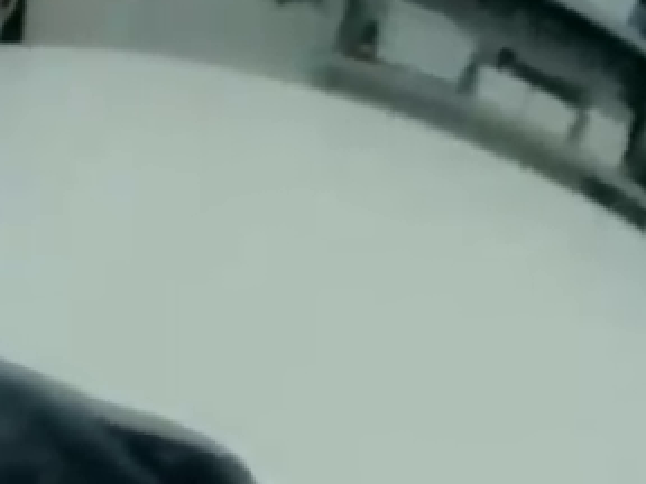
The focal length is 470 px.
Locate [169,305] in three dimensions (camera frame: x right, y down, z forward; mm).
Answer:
(-64, 26, 191)

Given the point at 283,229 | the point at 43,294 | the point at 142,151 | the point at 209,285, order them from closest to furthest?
the point at 43,294
the point at 209,285
the point at 283,229
the point at 142,151

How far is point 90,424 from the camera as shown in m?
0.126

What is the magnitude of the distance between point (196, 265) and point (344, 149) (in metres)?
0.258

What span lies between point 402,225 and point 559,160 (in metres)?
2.205

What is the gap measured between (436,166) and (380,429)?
370mm

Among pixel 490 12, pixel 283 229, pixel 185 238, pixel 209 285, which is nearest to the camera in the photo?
pixel 209 285

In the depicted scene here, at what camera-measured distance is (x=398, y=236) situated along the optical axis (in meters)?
0.311

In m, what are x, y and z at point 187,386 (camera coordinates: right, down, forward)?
(-0.047, 0.050, 0.157)

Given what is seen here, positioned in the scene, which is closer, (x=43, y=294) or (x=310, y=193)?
(x=43, y=294)

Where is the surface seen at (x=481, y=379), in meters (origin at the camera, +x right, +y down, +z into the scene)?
(0.076, 0.061, 0.209)

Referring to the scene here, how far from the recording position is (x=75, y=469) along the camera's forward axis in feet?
0.364

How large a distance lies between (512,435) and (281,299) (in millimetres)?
121

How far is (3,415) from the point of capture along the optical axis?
11.8 centimetres

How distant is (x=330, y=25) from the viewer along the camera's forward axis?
1.624 m

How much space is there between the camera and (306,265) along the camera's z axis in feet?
0.810

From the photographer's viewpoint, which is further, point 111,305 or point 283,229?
point 283,229

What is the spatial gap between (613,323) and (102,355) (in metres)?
0.348

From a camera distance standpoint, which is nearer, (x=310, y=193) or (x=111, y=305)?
(x=111, y=305)

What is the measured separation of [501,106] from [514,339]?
186.7 centimetres

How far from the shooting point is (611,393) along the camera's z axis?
0.237 meters

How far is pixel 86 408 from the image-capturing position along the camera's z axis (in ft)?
0.431

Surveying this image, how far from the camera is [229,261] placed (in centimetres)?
23.2
